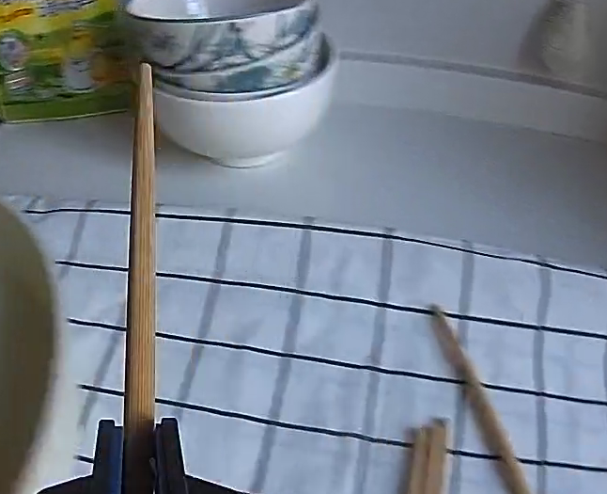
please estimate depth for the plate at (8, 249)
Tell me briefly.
The depth is 27.4 cm.
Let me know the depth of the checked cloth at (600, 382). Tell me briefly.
Roughly 28.9 cm from the viewpoint.
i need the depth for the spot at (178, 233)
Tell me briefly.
Estimated at 33.6 cm.
